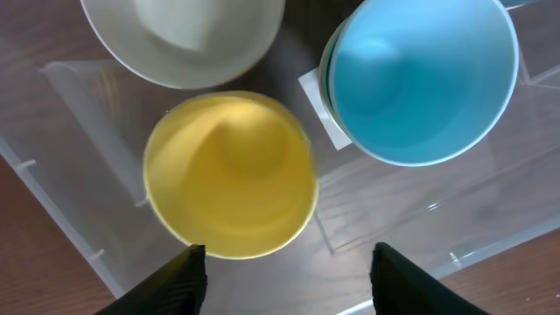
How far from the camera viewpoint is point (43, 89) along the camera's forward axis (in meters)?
0.248

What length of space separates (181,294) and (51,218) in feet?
0.966

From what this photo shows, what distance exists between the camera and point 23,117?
0.254 meters

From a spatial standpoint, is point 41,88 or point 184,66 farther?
point 41,88

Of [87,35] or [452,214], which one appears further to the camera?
[452,214]

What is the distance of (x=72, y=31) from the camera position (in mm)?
236

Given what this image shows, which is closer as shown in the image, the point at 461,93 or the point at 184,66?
the point at 461,93

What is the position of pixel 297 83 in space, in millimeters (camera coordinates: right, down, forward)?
(14, -63, 242)

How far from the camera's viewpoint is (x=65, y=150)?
0.857 feet

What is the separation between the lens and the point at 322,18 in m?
0.229

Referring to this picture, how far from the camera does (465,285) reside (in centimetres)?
28.9

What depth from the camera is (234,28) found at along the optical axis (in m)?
0.220

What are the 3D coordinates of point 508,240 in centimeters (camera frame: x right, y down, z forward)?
(22.3, 8.1, 27.6)

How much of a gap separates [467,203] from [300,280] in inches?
7.04

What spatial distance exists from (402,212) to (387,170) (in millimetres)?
46

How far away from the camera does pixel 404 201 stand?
26.8 centimetres

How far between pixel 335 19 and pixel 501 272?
0.296m

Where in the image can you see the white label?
(317, 111)
